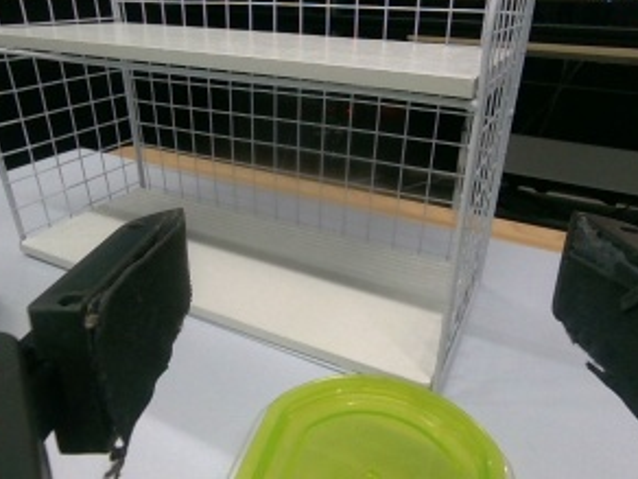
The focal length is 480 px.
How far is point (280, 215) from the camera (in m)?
0.529
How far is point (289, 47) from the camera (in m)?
0.310
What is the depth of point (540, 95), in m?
2.130
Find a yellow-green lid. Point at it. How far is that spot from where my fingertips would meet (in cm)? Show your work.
Where the fingertips would meet: at (362, 244), depth ≈ 11.2 cm
Yellow-green lid: at (370, 427), depth ≈ 21.1 cm
Ahead = object depth - fingertip depth = 21.1 - 11.2 = 9.9 cm
Right of the fingertips ≈ 1.1 cm
Down from the fingertips ≈ 8.7 cm
Distance = √(ahead² + right² + down²) = √(9.9² + 1.1² + 8.7²) = 13.2 cm
